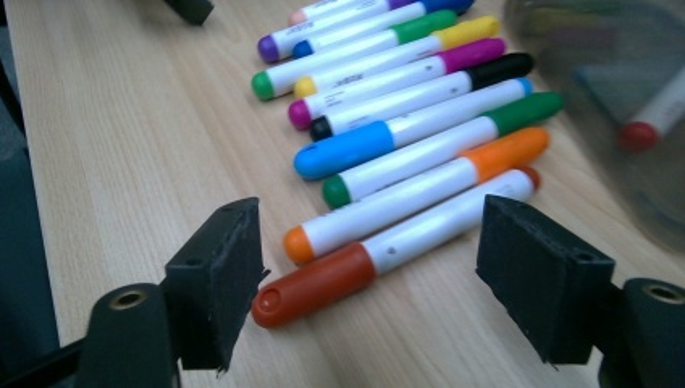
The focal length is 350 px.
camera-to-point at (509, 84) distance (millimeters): 186
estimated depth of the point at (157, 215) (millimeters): 158
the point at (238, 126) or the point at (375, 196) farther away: point at (238, 126)
